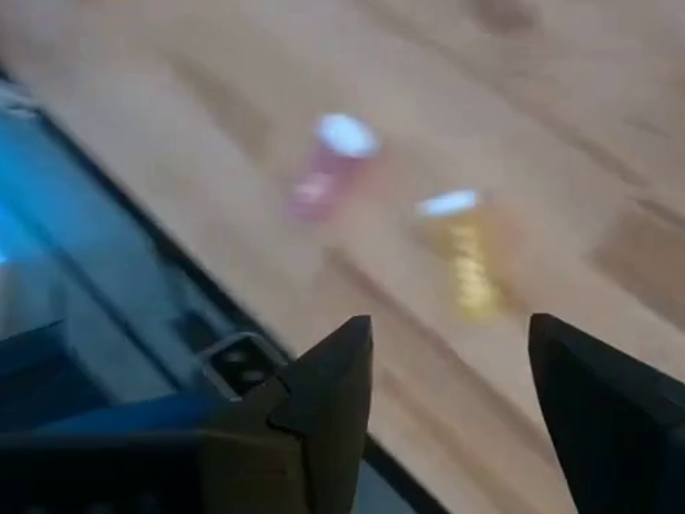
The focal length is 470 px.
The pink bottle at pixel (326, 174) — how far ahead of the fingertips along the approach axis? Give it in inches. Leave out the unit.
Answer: 7.0
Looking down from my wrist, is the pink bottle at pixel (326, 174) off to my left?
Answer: Yes.
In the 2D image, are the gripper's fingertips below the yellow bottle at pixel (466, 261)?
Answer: Yes.
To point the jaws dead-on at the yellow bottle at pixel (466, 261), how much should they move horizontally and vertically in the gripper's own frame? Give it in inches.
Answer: right 0.6 / down 1.3
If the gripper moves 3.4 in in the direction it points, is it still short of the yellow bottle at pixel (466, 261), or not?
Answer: Yes.
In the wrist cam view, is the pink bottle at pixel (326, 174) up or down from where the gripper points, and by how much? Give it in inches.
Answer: up 0.1
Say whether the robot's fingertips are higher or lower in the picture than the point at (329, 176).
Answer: Lower.
